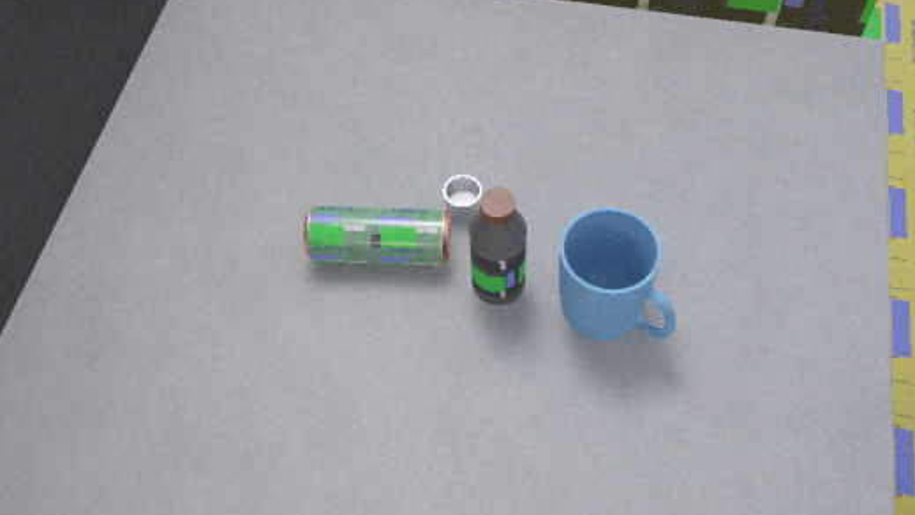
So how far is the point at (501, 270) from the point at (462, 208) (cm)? 10.6 centimetres.
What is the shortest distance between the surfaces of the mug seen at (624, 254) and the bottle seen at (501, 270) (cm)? 3.1 centimetres.
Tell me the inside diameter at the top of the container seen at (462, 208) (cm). 3.3 centimetres.
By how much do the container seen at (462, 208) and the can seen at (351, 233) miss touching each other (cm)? 1.0 centimetres.
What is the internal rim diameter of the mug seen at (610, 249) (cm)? 7.9 centimetres.
